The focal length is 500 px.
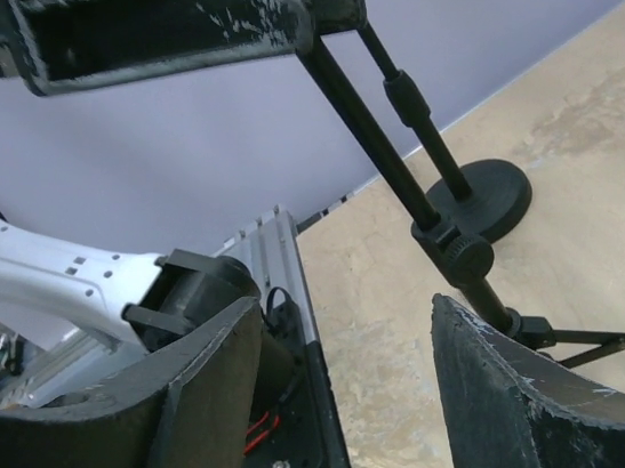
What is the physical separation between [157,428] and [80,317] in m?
0.36

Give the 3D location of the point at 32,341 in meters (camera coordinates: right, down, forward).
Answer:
(-0.531, 0.206, 0.970)

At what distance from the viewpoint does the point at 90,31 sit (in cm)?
14.9

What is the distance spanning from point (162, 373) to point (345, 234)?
47.9 centimetres

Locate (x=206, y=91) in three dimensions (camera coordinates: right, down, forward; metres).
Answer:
(-0.124, -0.168, 0.600)

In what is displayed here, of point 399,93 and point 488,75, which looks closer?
point 399,93

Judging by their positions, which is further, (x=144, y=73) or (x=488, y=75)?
(x=488, y=75)

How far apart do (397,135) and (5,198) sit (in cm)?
50.4

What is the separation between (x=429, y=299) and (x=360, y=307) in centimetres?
7.1

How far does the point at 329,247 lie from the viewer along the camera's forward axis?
1.835 ft

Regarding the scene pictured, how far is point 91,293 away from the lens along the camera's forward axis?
1.217ft

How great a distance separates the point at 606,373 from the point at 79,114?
1.946 ft

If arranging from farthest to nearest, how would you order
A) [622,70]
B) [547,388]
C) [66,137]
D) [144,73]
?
[66,137] > [622,70] > [144,73] > [547,388]

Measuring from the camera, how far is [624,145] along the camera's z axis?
392 mm

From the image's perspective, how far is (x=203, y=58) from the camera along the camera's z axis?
0.475 ft

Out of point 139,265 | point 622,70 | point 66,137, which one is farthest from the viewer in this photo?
point 66,137

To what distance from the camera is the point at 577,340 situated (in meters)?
0.27

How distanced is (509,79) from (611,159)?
0.867 feet

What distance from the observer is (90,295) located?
1.210 ft

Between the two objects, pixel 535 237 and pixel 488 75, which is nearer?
pixel 535 237

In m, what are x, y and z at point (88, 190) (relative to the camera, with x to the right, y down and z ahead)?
(-0.283, -0.056, 0.651)

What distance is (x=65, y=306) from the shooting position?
0.38 m

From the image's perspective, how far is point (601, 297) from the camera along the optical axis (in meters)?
0.31
